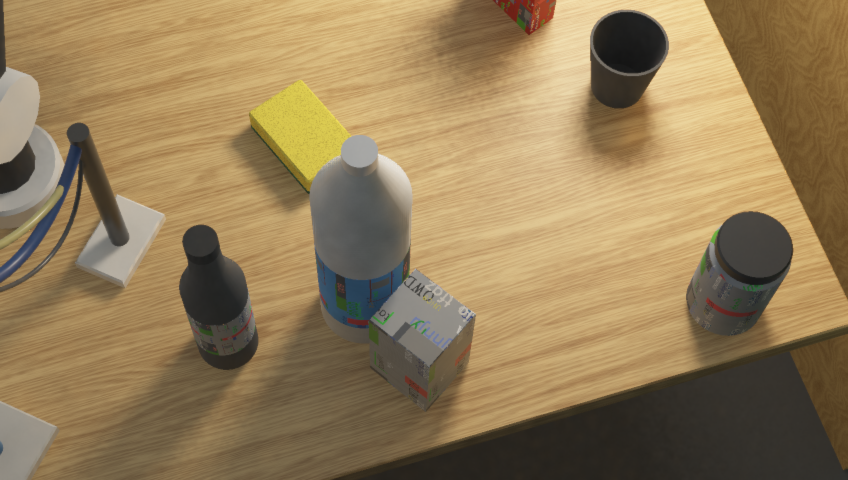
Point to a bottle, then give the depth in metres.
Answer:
(360, 235), 1.160 metres

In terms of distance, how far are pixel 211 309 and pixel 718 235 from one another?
0.469 m

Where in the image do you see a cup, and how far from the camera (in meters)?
[625,53], 1.503 meters

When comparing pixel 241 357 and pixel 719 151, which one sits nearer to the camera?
pixel 241 357

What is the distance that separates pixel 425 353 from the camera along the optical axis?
1237mm

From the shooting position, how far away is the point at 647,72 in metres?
1.419

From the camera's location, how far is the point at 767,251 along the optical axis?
1.277 m

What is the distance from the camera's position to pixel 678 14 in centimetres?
155.4

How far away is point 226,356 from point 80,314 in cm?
16.6

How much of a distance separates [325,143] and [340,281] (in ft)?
0.772

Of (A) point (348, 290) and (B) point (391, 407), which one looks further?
(B) point (391, 407)

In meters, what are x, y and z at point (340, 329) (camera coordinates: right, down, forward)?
(-0.082, 0.088, 1.357)

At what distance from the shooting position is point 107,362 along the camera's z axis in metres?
1.358

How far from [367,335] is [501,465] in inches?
29.60

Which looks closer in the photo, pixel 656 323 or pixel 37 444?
pixel 37 444

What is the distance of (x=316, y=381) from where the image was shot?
135.5cm

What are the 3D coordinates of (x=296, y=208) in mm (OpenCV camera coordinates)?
(-132, -33, 1437)

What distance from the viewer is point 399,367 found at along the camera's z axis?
4.244ft

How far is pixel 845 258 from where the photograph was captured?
1.864m
